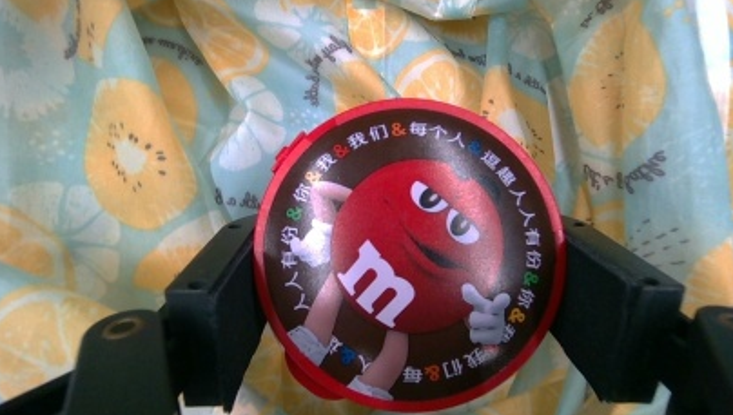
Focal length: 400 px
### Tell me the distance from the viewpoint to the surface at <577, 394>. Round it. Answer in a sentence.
The depth is 0.12m.

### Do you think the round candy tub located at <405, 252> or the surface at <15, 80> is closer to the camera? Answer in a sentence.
The nearer one is the round candy tub located at <405, 252>.

